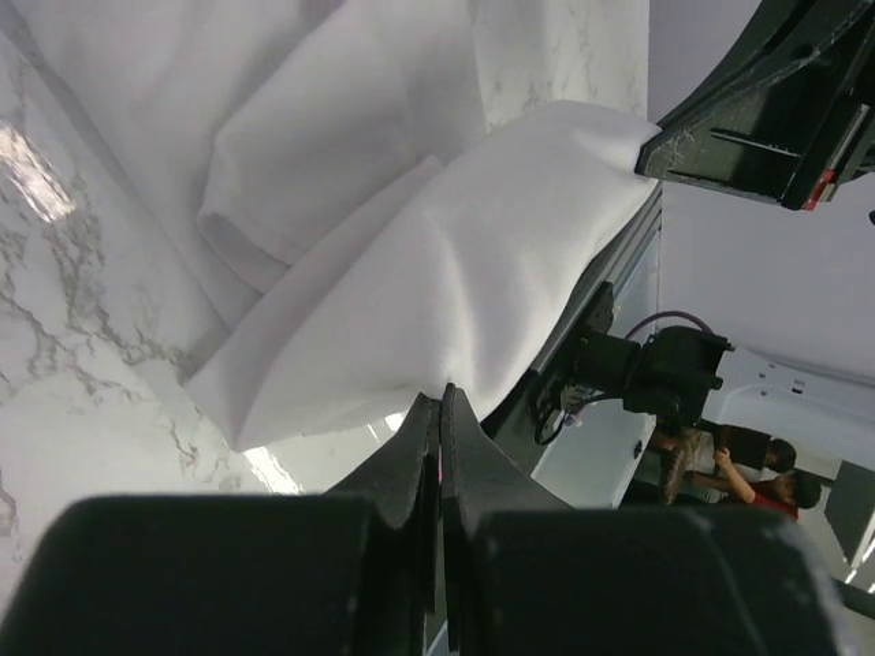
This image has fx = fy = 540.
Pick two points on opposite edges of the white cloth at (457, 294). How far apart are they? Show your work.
True size ≈ 21.2 cm
Opposite edges: (234, 444), (636, 176)
Apparent size = sqrt((636 - 234)^2 + (444 - 176)^2) = 483 px
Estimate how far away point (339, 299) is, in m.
0.19
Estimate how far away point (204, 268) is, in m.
0.22
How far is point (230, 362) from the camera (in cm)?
22.1
